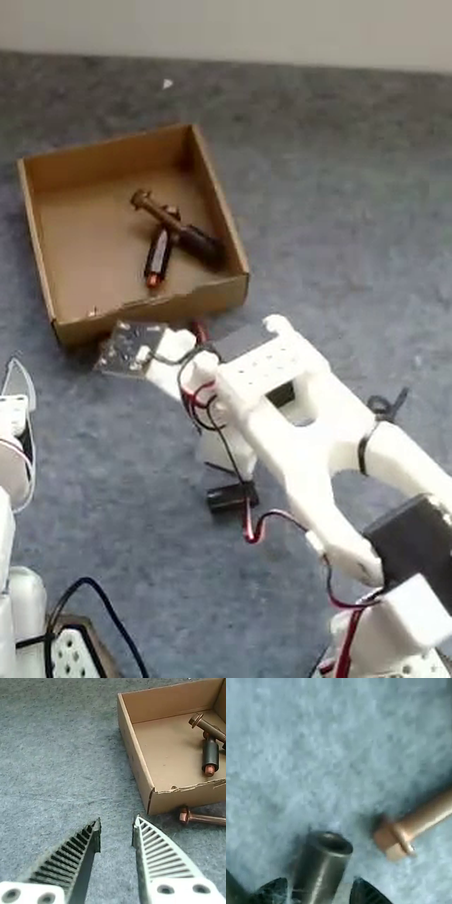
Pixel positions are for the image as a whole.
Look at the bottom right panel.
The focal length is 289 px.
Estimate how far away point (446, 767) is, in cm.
10.5
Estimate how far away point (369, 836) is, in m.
0.118
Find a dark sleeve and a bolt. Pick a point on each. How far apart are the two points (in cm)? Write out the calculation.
Dark sleeve: at (321, 870), depth: about 10.7 cm
Bolt: at (437, 810), depth: about 10.2 cm
Difference across the image: about 4.6 cm
Depth difference = 10.7 - 10.2 = 0.5 cm
Straight-line distance = sqrt(difference across the image^2 + depth difference^2) = sqrt(4.6^2 + 0.5^2) = 4.6 cm
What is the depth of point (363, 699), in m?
0.097
